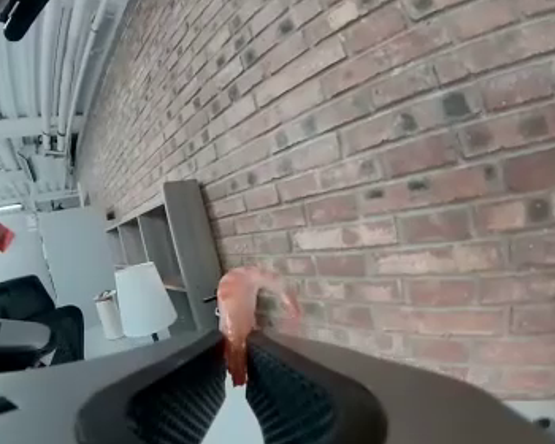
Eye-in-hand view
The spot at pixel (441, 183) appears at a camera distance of 33.9 cm.
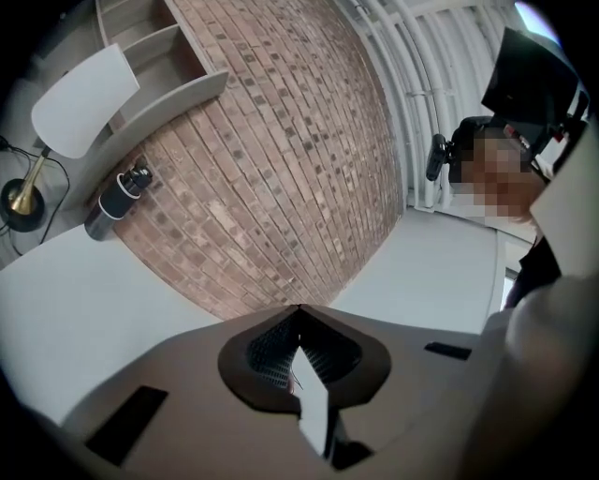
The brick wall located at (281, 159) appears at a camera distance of 50.2 cm.
